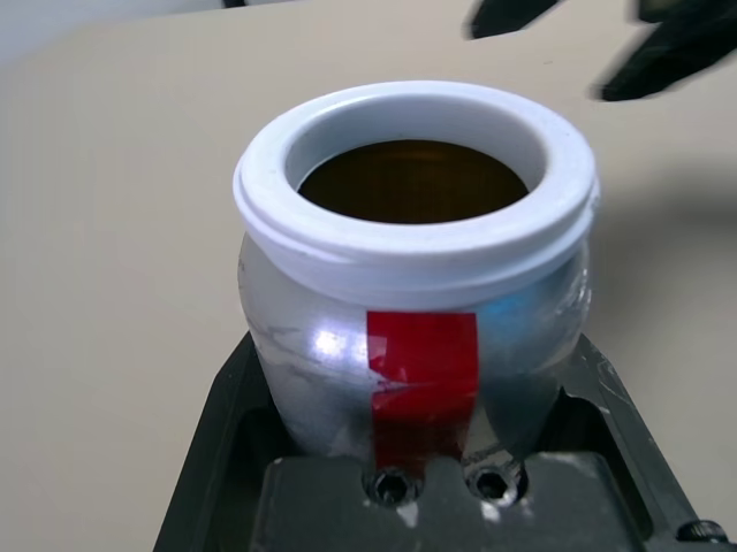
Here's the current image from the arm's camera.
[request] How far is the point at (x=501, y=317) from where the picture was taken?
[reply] 6.1 centimeters
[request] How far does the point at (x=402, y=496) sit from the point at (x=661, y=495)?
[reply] 3.7 centimeters
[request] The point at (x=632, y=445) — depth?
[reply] 7.0 centimeters
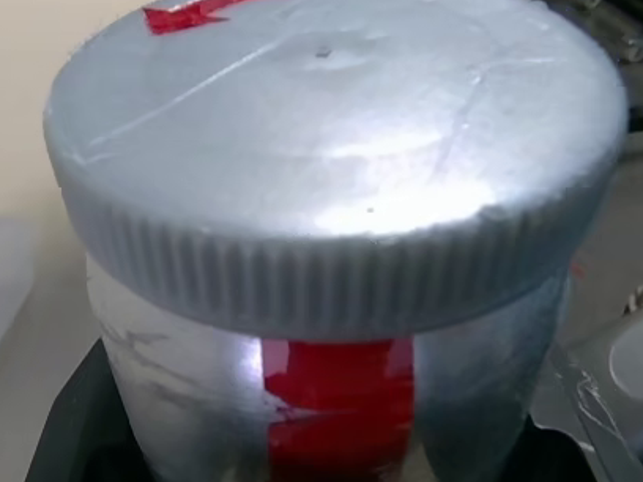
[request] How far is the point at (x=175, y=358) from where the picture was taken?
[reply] 6.2 centimeters
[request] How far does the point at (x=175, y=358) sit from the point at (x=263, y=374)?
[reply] 1.0 centimeters
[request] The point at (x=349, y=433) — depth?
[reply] 6.3 centimeters
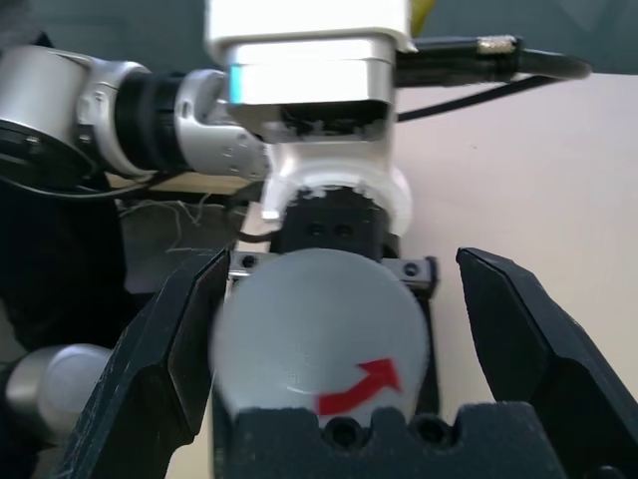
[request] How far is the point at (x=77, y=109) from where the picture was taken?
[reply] 21.8 centimeters
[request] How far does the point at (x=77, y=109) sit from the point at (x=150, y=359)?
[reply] 19.7 centimeters
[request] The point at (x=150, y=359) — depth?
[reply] 7.6 centimeters
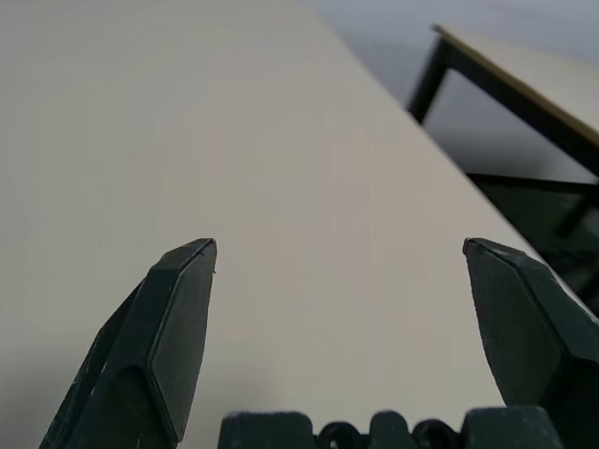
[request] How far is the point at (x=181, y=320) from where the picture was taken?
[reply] 9.4 centimeters
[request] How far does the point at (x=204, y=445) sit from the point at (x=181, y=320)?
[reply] 9.4 centimeters
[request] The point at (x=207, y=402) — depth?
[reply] 17.8 centimeters
